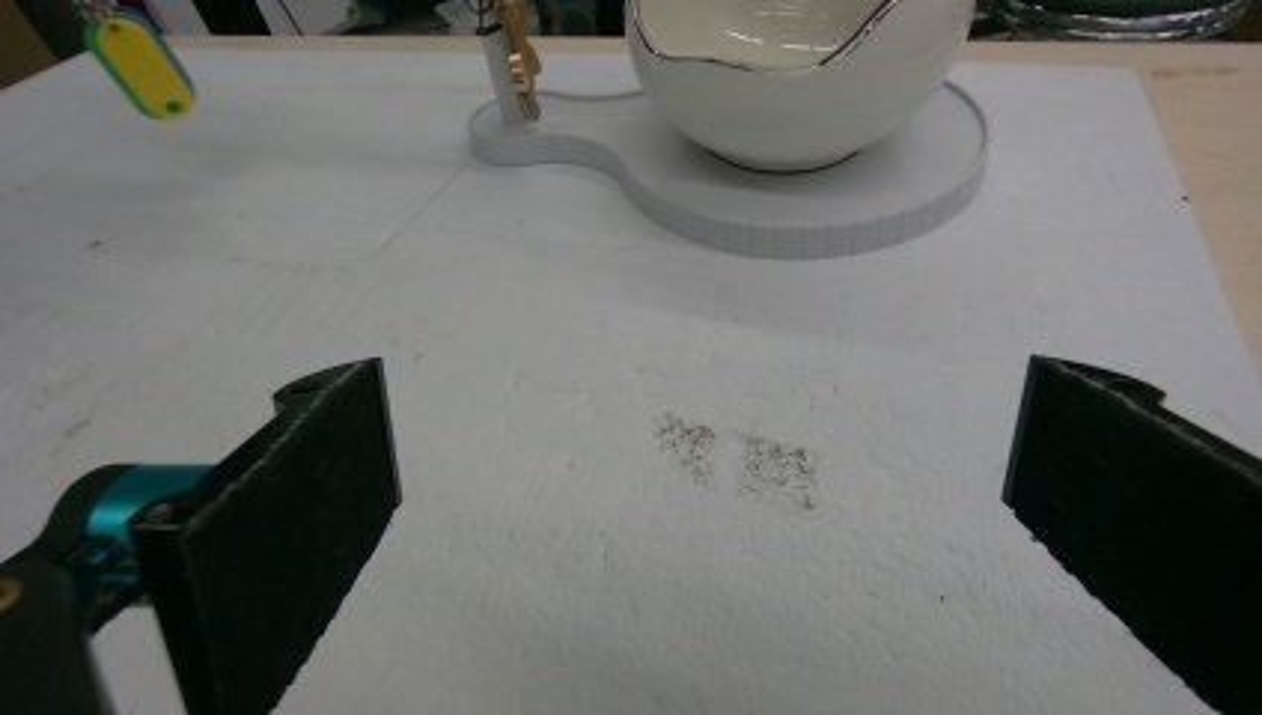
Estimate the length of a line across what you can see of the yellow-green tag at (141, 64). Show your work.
Real size ≈ 3.1 cm
Endpoints: (116, 85), (167, 45)
Apparent size = √((167 − 116)² + (85 − 45)²) = 65 px
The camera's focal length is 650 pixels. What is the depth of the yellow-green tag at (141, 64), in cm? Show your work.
Depth = focal length × real size / apparent size = 650 × 3.1 / 65 = 31.0 cm
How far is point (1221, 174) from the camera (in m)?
0.287
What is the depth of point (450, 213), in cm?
31.0
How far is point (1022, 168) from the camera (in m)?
0.282
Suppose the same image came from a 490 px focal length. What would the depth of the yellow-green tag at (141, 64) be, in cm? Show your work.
Depth = focal length × real size / apparent size = 490 × 3.1 / 65 = 23.4 cm
